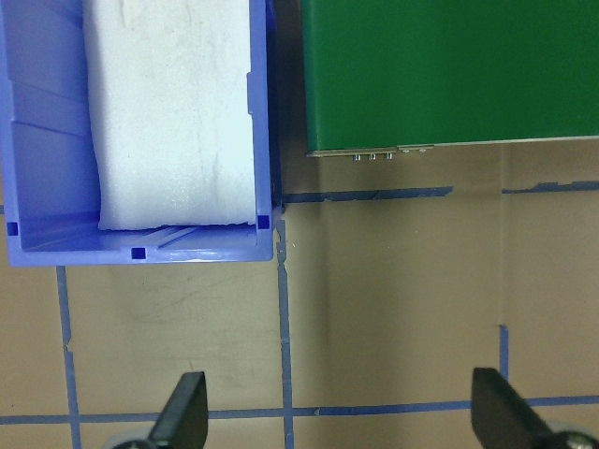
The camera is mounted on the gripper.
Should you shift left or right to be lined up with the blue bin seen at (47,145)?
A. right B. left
B.

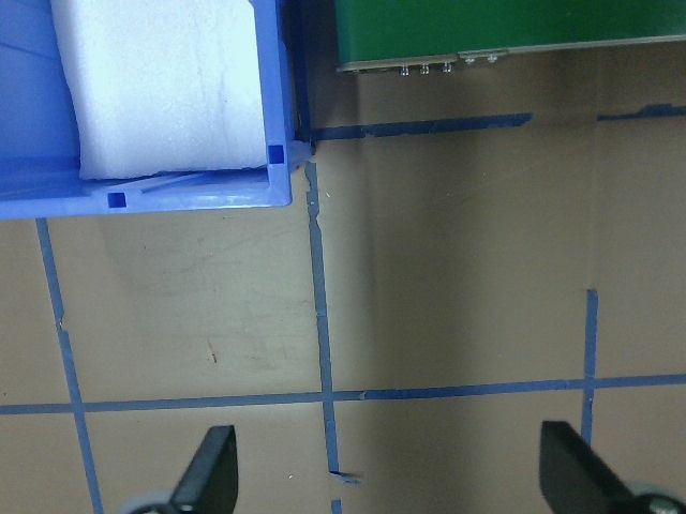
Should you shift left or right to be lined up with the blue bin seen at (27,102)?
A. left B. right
A.

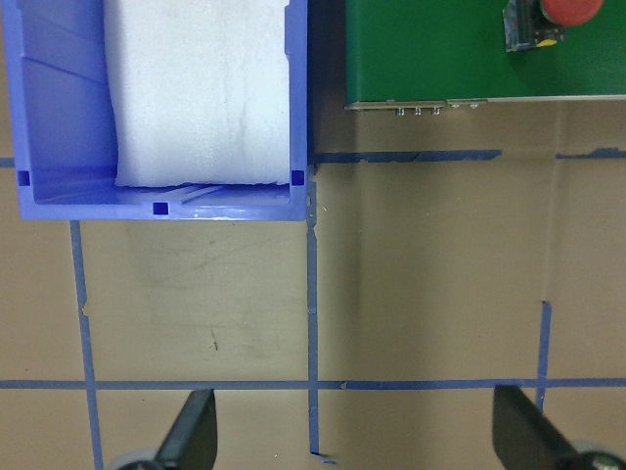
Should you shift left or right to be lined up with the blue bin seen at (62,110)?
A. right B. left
B.

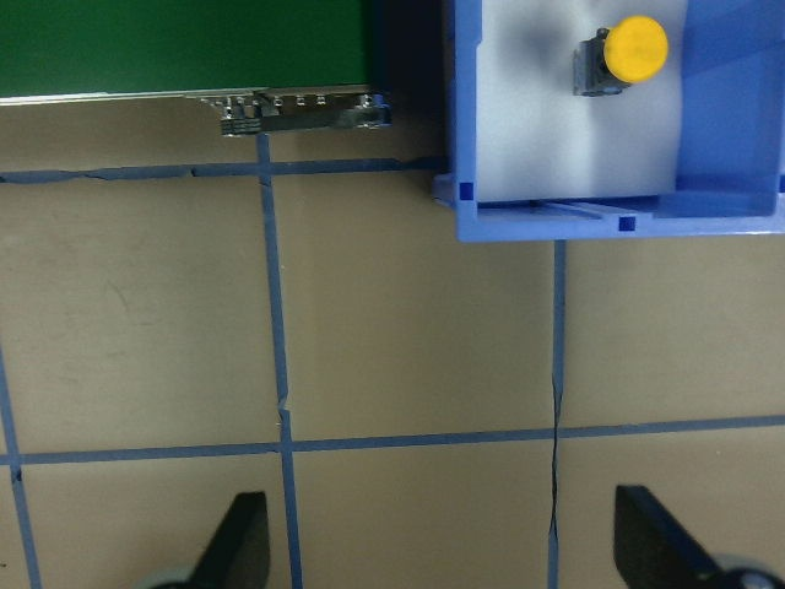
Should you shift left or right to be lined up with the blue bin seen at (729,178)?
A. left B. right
B.

